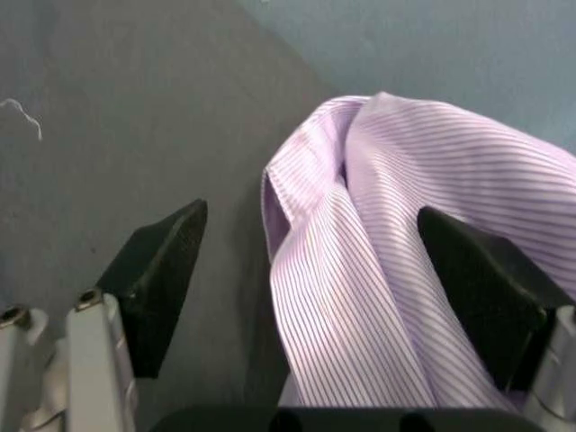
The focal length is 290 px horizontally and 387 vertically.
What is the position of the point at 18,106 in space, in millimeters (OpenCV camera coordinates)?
(-116, -36, 126)

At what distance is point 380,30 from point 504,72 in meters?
0.181

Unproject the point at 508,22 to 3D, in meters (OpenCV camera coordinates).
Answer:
(0.278, -0.181, 0.358)

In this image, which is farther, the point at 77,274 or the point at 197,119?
the point at 197,119

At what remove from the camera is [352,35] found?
0.391 m

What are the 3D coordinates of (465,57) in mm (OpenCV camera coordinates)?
(243, -162, 389)

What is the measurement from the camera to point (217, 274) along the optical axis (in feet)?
0.516

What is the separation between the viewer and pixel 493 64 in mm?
391

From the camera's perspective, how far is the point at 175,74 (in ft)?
0.621

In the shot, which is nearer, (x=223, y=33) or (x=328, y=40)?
(x=223, y=33)

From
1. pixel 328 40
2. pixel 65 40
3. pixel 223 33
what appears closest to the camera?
pixel 65 40

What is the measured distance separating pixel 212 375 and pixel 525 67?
48.7 centimetres

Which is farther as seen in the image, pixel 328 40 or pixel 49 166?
pixel 328 40

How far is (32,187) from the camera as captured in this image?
11.9 centimetres

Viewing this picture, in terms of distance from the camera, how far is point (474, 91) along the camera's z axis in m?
0.420

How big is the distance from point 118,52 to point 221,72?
0.239 ft

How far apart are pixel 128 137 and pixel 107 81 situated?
0.089 feet

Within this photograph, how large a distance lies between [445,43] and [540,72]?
0.461 feet

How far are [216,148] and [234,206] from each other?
32 millimetres

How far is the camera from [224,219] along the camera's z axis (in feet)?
0.566

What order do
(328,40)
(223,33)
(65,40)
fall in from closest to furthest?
(65,40)
(223,33)
(328,40)

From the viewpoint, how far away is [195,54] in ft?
0.683

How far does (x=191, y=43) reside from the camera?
21.0 centimetres
